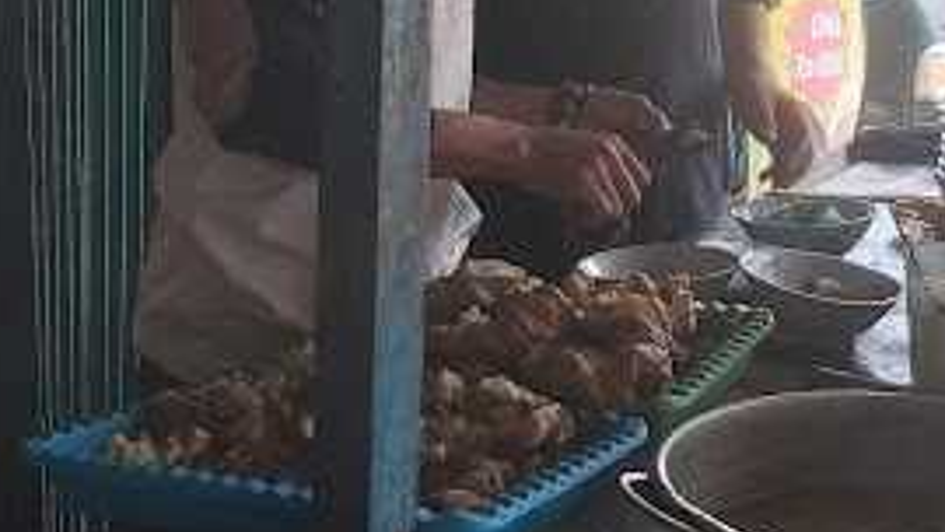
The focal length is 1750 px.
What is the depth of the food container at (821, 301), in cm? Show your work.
Opposite edges: (741, 268), (900, 293)
Actual span ≈ 21.0 cm
Span in the image = √((900 - 741)² + (293 - 268)²) = 161 px
Depth = focal length × actual span / span in the image = 1750 × 21.0 / 161 = 228.3 cm
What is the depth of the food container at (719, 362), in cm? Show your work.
Opposite edges: (730, 304), (661, 438)
Actual span ≈ 16.9 cm
Span in the image = √((730 - 661)² + (438 - 304)²) = 151 px
Depth = focal length × actual span / span in the image = 1750 × 16.9 / 151 = 195.9 cm
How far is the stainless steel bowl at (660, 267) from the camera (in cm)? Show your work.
Opposite edges: (578, 270), (739, 267)
Actual span ≈ 22.3 cm
Span in the image = √((739 - 578)² + (270 - 267)²) = 161 px
Depth = focal length × actual span / span in the image = 1750 × 22.3 / 161 = 242.4 cm
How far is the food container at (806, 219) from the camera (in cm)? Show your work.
Opposite edges: (738, 216), (869, 228)
Actual span ≈ 20.5 cm
Span in the image = √((869 - 738)² + (228 - 216)²) = 132 px
Depth = focal length × actual span / span in the image = 1750 × 20.5 / 132 = 271.8 cm
